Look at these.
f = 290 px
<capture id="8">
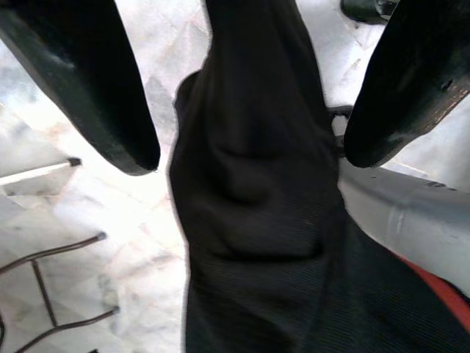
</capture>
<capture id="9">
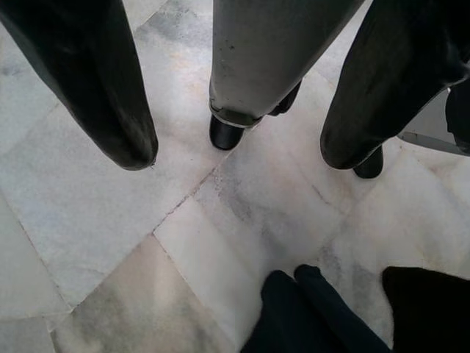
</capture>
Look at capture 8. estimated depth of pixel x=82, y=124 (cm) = 6.8
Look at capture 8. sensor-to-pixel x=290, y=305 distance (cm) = 8.5
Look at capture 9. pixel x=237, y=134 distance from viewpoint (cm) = 55.9
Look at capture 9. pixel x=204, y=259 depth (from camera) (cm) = 59.1
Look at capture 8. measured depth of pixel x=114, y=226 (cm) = 103.3
